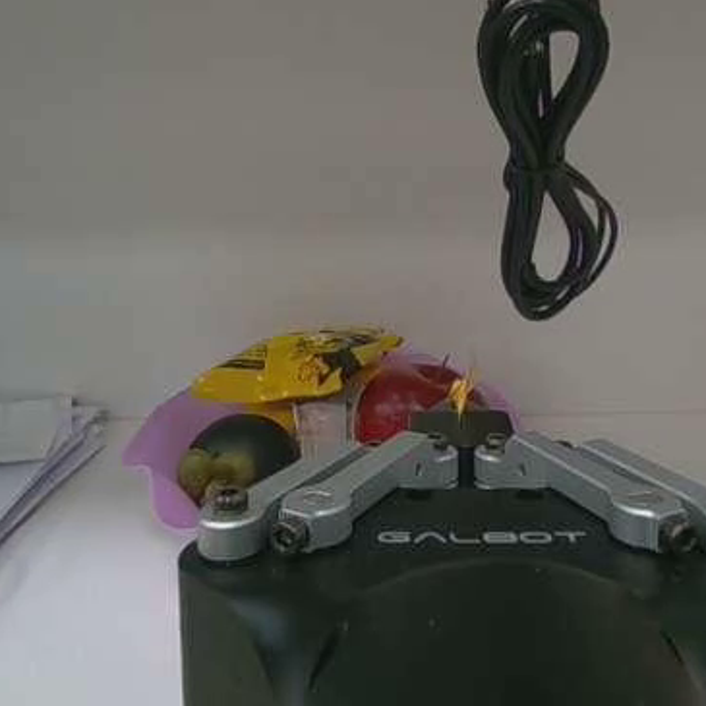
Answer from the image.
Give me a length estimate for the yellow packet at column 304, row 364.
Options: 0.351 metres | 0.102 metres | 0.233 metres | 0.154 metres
0.102 metres
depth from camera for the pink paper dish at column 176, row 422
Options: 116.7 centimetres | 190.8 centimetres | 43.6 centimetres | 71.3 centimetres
43.6 centimetres
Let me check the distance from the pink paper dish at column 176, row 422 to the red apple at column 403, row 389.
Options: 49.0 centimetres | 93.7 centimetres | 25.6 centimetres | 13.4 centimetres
13.4 centimetres
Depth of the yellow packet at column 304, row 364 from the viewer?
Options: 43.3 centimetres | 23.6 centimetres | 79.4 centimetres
43.3 centimetres
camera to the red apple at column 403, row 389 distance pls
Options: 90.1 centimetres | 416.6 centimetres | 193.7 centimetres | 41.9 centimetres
41.9 centimetres
